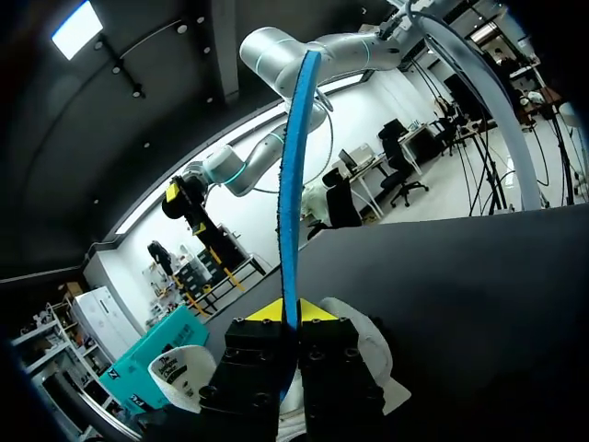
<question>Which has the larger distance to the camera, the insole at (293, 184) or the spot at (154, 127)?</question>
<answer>the spot at (154, 127)</answer>
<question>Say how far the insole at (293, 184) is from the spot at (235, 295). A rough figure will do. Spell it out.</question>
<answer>eleven feet</answer>
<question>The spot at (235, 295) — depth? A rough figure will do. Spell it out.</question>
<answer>ten feet</answer>
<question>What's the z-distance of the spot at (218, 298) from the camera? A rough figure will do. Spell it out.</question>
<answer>ten feet</answer>
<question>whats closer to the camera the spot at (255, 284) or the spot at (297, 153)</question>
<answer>the spot at (297, 153)</answer>
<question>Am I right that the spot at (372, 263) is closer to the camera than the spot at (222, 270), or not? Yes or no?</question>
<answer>yes</answer>
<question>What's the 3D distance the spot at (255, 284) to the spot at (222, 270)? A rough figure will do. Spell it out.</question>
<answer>six feet</answer>
